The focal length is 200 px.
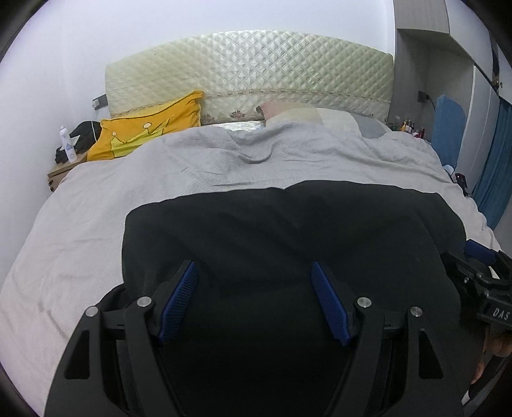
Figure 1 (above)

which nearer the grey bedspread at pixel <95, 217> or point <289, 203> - point <289, 203>
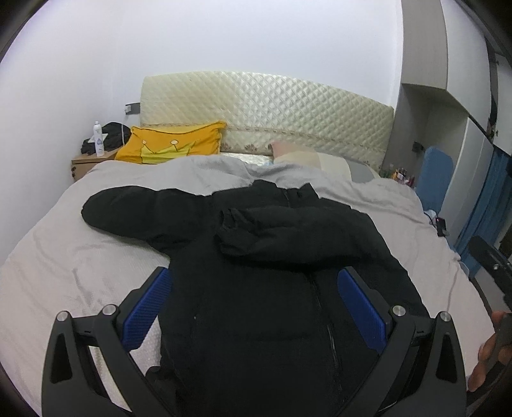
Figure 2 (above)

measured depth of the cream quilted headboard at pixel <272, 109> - 101.1 cm
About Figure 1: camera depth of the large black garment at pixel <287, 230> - 13.6 cm
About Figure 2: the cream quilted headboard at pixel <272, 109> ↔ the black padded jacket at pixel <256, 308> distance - 103.9 cm
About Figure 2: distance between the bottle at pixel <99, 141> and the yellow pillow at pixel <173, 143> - 49.5 cm
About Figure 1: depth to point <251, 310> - 9.9 cm
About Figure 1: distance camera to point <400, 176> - 47.6 cm
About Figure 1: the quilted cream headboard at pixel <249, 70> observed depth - 77.3 cm
